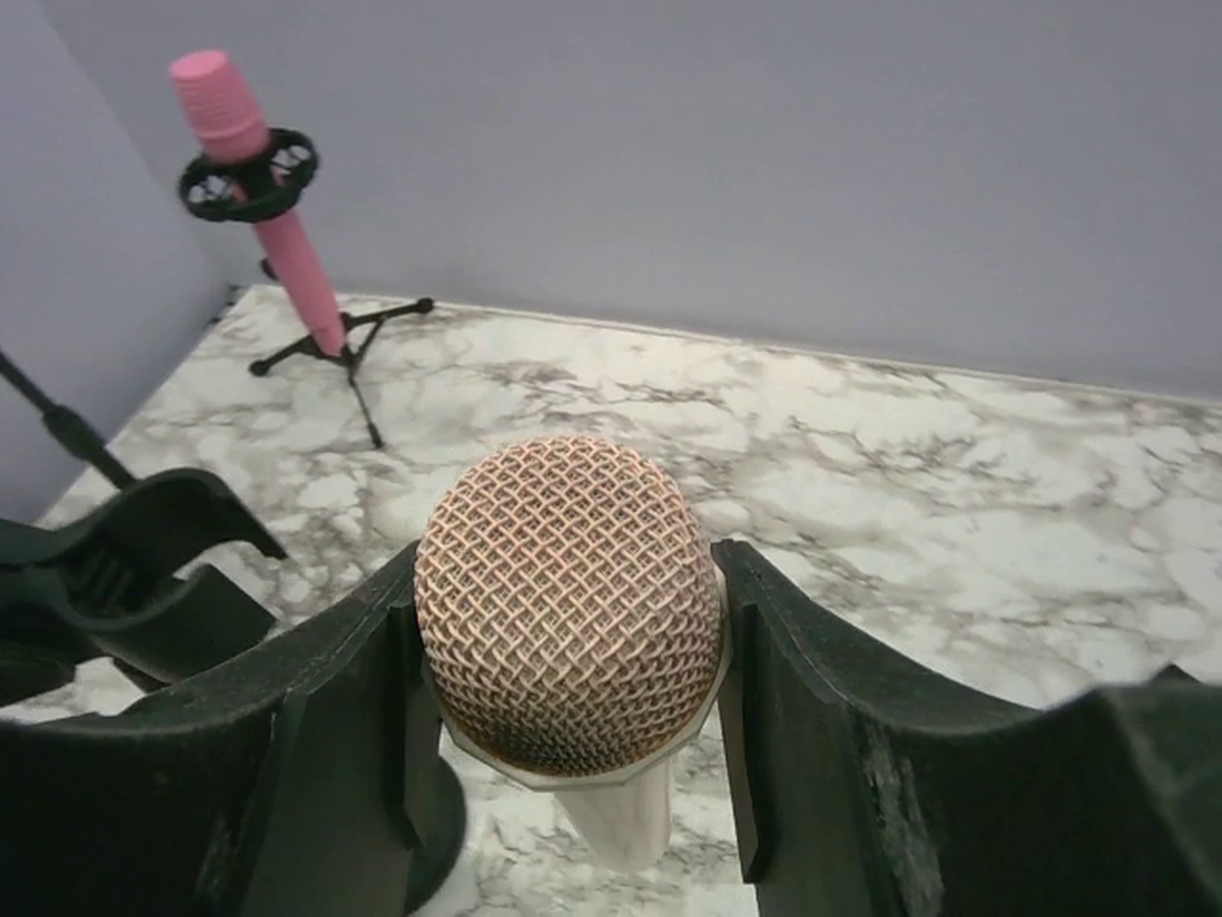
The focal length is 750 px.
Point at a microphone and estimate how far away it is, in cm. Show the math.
Location: (575, 625)
Edges: (515, 778), (627, 447)
Size in pixels = √((627 − 515)² + (778 − 447)²) = 349 px
Physical size ≈ 5.1 cm
Distance from the camera = focal length × physical size ÷ size in pixels = 750 × 5.1 ÷ 349 = 11.0 cm
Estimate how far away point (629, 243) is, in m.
0.682
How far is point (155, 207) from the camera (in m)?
0.802
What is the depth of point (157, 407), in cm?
76.3
